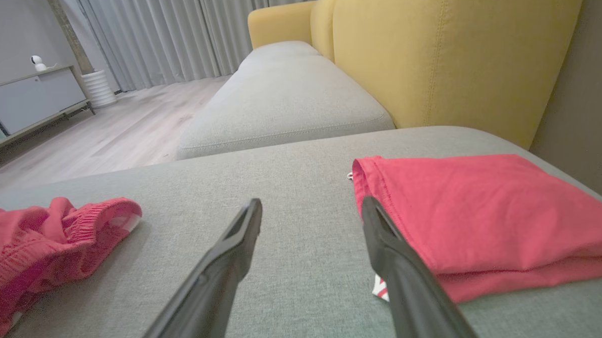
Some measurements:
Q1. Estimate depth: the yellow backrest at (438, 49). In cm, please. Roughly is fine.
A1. 47cm, roughly.

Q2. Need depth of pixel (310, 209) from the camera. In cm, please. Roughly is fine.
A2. Pixel (310, 209) sits about 25cm away.

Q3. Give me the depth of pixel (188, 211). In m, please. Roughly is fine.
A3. Around 0.28m.

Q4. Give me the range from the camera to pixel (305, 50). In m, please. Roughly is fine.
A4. I'd estimate 1.72m.

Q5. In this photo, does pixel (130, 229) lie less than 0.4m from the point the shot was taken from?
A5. yes

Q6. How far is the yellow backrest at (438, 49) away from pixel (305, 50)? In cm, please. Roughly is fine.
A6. My estimate is 140cm.

